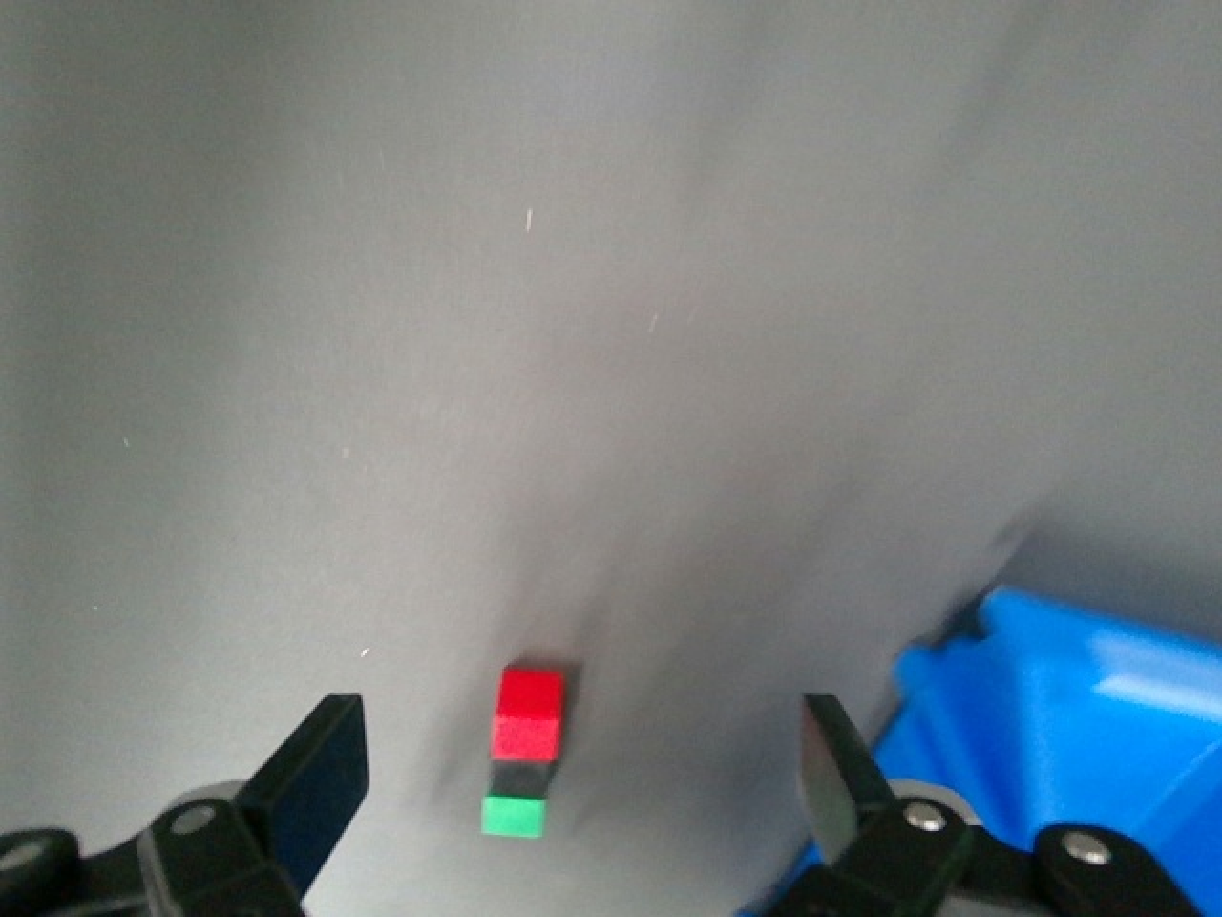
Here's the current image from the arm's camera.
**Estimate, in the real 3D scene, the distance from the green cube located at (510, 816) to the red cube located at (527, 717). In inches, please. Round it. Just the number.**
4

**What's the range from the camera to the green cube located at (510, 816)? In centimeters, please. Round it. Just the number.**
46

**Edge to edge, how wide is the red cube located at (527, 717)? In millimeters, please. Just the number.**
37

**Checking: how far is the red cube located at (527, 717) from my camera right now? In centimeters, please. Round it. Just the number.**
41

